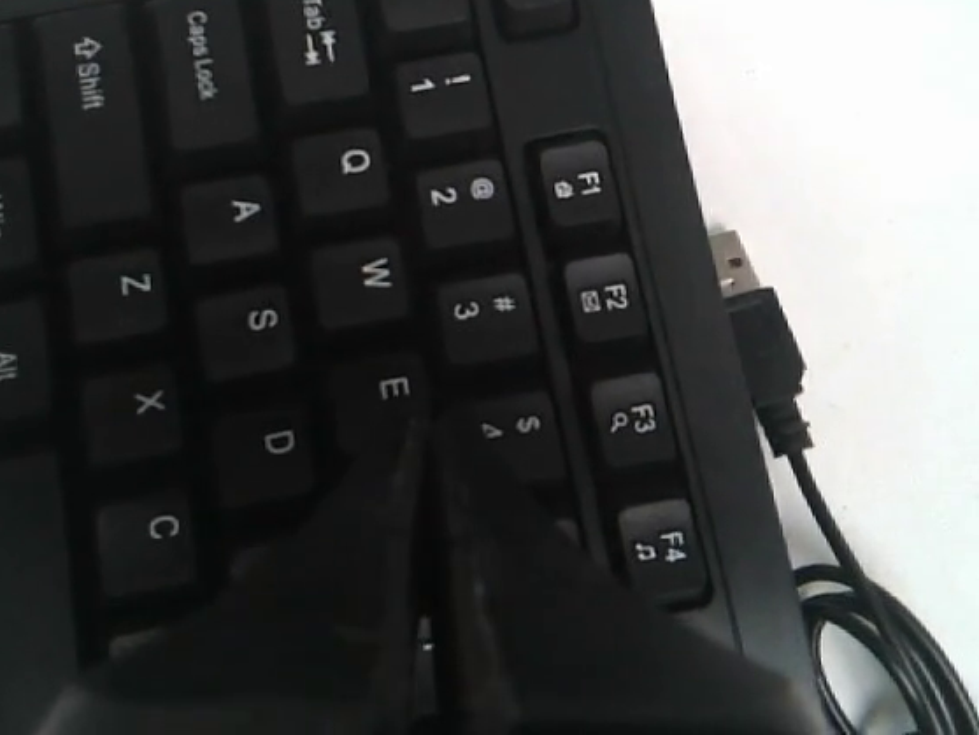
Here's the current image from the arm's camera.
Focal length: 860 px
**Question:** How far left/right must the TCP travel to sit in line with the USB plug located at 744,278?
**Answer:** My estimate is 0.059 m right.

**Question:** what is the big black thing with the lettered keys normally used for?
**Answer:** typing on a computer

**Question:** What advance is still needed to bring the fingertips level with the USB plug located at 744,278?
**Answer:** 0.047 m or so.

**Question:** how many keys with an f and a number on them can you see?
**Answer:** four

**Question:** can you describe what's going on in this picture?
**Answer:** a black keyboard with white lettering lies on a white surface, turned sideways in the view. the dark jaws of a gripper reach in over the keys from the bottom. on the right there's a usb connector with its black cable coiled up below it.

